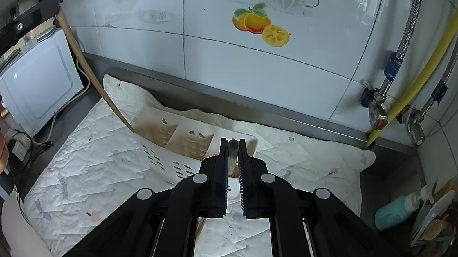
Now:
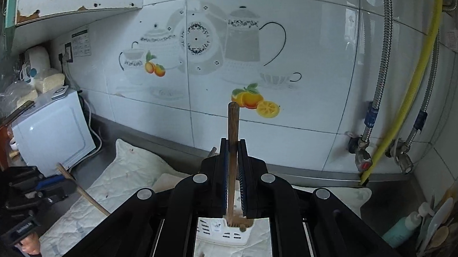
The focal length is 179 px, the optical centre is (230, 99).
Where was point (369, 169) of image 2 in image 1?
[380, 130]
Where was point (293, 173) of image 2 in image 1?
[295, 118]
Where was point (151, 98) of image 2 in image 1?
[141, 24]
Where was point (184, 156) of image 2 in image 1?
[173, 90]
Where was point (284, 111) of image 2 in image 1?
[295, 40]
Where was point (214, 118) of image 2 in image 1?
[210, 44]
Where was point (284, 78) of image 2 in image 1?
[298, 1]
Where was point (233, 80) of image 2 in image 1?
out of view
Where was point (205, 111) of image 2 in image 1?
[201, 35]
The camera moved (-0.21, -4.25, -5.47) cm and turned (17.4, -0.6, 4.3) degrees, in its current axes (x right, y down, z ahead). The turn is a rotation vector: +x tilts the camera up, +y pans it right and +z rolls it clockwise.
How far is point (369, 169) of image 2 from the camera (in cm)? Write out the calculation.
Match in image 1: (380, 130)
Lens distortion: too large to triangulate
Depth by eye ≈ 30.5 cm
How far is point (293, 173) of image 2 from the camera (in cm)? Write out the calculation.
Match in image 1: (295, 118)
Lens distortion: too large to triangulate
Depth by eye ≈ 37.0 cm
